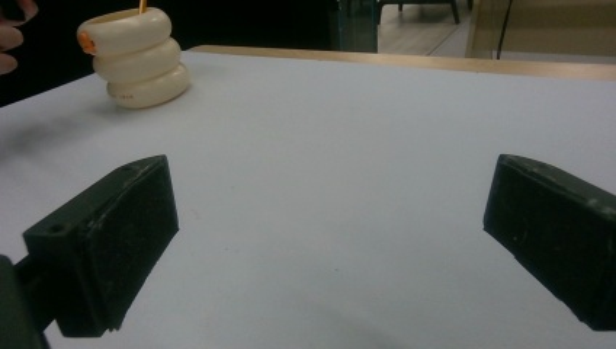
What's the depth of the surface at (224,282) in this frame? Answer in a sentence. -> Measured from the camera, the surface at (224,282) is 0.171 m away.
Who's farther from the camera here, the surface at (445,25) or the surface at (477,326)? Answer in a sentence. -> Of the two, the surface at (445,25) and the surface at (477,326), the farther is the surface at (445,25).
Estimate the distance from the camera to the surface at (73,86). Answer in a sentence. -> Measured from the camera, the surface at (73,86) is 0.516 m away.
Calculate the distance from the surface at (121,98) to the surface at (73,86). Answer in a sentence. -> The straight-line distance between the surface at (121,98) and the surface at (73,86) is 0.219 m.
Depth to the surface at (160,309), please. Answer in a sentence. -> Looking through the camera, the surface at (160,309) is about 0.164 m away.
